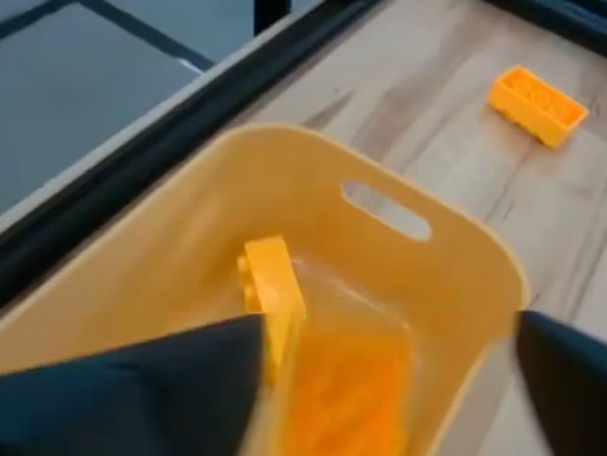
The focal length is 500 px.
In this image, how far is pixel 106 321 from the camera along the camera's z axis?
19.7cm

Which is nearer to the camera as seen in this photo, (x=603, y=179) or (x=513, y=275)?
(x=513, y=275)

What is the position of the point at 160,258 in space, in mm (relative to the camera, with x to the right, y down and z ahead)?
(-58, 13, 211)

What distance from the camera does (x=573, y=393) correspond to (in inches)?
3.11

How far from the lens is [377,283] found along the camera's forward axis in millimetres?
253

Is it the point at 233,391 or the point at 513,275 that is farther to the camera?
the point at 513,275

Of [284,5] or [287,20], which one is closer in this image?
[287,20]

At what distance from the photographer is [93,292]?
18.6 centimetres

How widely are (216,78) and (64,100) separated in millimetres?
1342

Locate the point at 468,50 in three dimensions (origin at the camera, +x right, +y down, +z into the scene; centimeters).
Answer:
(13.8, -14.7, 41.2)

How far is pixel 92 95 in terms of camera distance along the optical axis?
152.5cm

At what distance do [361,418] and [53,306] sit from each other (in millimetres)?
135

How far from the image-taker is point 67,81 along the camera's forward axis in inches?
61.01

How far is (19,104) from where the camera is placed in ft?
4.844

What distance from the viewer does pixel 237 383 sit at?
8.6 centimetres

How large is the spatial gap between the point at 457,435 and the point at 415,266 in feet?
0.274

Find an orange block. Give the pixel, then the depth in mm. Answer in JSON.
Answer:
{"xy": [270, 281], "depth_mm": 231}

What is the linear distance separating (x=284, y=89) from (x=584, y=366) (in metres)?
0.316
